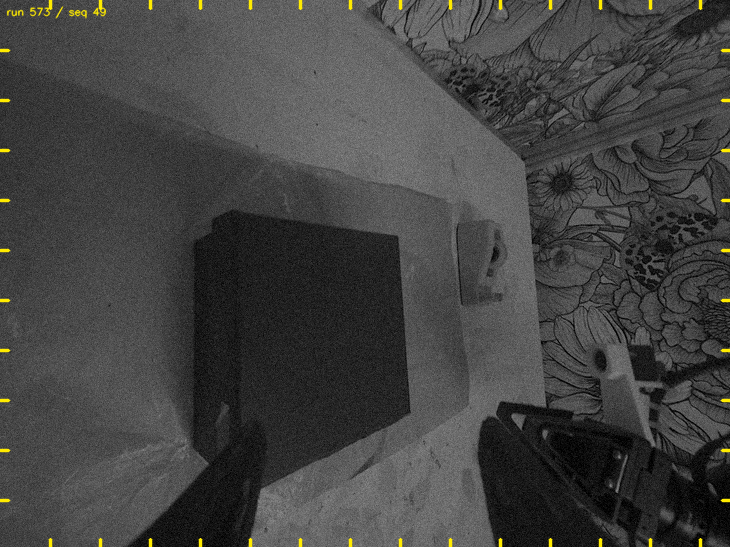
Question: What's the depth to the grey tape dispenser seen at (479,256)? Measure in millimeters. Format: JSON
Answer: {"value_mm": 437}

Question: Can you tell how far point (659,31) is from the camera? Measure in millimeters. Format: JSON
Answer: {"value_mm": 422}

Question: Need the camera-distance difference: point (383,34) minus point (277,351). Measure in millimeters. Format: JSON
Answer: {"value_mm": 236}

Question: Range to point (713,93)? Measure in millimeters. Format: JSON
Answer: {"value_mm": 527}

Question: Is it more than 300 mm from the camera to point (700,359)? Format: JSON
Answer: {"value": true}

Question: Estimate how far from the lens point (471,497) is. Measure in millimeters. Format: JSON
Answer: {"value_mm": 421}

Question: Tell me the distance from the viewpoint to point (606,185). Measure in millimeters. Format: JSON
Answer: {"value_mm": 657}

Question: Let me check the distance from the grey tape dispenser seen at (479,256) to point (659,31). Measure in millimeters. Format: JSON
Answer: {"value_mm": 404}

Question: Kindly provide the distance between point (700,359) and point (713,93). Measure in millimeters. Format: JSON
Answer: {"value_mm": 451}

